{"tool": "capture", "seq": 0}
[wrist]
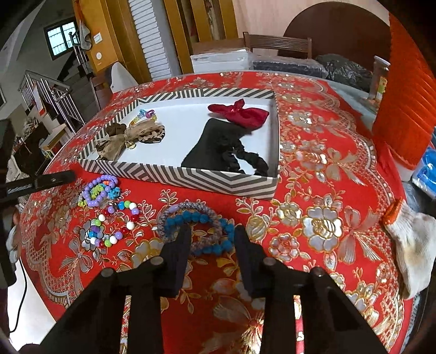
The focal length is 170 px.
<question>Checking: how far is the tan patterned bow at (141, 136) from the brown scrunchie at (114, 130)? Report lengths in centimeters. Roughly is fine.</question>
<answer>7cm</answer>
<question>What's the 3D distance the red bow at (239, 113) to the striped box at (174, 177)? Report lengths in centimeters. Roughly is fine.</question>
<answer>15cm</answer>
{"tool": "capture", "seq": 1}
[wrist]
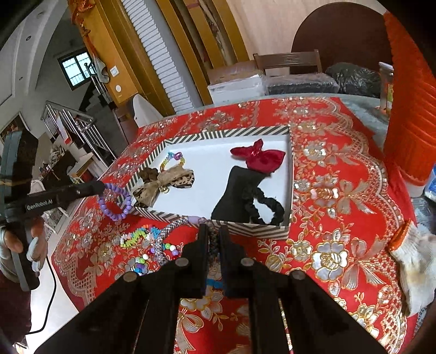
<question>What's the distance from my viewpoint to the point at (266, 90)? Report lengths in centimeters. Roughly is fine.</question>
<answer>59cm</answer>
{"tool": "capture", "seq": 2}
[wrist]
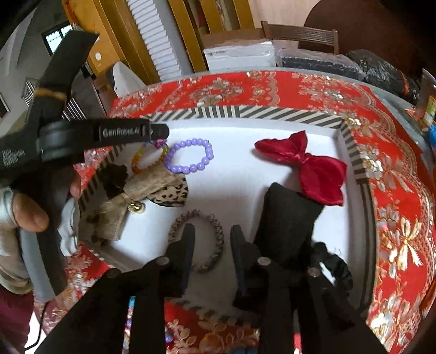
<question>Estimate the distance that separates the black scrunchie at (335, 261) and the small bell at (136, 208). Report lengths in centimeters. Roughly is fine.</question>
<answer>21cm</answer>
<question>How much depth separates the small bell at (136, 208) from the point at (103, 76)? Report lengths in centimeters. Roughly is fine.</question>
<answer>65cm</answer>
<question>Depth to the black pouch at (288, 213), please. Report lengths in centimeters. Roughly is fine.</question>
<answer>11cm</answer>
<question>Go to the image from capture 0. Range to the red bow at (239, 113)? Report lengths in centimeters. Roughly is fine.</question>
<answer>24cm</answer>
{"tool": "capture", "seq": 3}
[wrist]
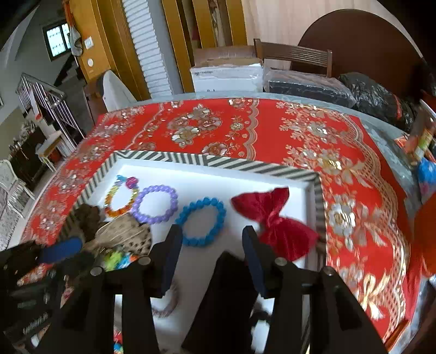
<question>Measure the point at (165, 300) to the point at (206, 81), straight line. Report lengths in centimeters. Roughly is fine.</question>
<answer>62cm</answer>
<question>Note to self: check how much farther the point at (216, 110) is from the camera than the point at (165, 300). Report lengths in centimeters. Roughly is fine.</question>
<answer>23cm</answer>
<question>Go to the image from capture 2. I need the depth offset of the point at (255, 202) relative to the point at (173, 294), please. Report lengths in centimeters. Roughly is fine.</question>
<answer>9cm</answer>
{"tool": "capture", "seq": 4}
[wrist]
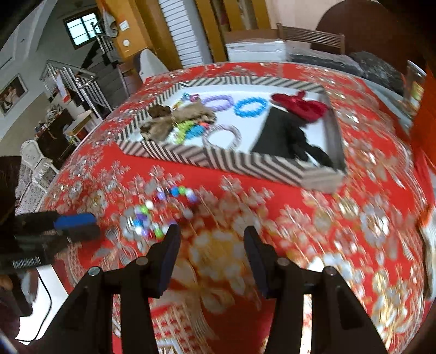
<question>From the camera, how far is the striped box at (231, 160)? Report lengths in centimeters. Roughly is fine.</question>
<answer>17cm</answer>
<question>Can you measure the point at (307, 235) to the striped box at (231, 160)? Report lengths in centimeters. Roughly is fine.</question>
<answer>10cm</answer>
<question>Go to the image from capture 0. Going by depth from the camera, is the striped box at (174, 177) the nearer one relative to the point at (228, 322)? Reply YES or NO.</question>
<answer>NO</answer>
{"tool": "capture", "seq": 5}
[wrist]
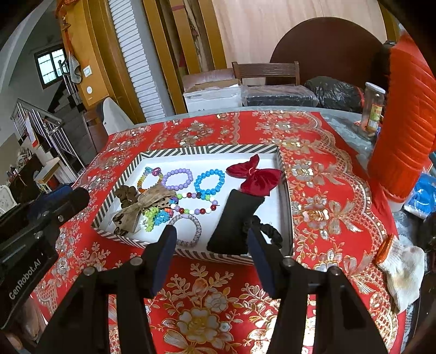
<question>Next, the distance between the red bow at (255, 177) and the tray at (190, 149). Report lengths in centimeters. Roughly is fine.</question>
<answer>16cm</answer>
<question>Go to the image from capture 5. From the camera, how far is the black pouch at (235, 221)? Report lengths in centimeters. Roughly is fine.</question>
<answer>21cm</answer>
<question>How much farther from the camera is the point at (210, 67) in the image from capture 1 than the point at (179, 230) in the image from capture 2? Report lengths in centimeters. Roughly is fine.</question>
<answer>85cm</answer>
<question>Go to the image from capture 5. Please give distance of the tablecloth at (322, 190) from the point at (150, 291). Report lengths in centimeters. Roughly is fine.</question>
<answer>30cm</answer>
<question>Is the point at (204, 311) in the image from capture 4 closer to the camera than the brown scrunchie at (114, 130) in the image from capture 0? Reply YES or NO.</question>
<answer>YES</answer>
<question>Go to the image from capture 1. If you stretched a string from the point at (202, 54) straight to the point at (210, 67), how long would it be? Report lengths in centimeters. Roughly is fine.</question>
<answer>14cm</answer>
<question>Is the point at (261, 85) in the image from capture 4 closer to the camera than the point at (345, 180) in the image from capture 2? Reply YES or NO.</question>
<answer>NO</answer>
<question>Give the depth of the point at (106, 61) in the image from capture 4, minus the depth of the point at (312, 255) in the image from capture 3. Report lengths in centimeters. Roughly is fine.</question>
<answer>215cm</answer>
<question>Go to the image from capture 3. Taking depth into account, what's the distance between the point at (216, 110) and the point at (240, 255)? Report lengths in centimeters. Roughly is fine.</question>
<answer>33cm</answer>
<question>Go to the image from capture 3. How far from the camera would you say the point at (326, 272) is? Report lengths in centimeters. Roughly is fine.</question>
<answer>6cm</answer>
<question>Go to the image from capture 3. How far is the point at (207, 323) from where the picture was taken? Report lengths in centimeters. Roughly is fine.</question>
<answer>10cm</answer>
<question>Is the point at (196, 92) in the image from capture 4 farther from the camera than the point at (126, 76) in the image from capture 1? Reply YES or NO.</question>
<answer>NO</answer>
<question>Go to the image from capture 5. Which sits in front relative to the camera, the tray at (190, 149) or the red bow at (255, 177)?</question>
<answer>the red bow</answer>
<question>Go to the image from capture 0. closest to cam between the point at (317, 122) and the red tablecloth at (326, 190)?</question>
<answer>the red tablecloth at (326, 190)</answer>
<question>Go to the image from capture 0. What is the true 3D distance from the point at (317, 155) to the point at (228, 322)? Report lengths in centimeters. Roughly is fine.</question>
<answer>23cm</answer>
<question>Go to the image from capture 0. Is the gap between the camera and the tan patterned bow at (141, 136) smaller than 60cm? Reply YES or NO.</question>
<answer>YES</answer>
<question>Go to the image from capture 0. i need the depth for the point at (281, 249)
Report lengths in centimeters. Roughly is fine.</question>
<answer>13cm</answer>
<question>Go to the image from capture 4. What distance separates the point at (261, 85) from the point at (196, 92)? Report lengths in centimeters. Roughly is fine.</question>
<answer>16cm</answer>
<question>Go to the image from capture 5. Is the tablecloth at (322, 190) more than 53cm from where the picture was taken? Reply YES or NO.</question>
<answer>NO</answer>
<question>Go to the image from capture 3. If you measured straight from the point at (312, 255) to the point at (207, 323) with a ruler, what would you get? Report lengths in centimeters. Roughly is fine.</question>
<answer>12cm</answer>
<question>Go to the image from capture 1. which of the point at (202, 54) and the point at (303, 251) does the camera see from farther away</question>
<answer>the point at (202, 54)</answer>
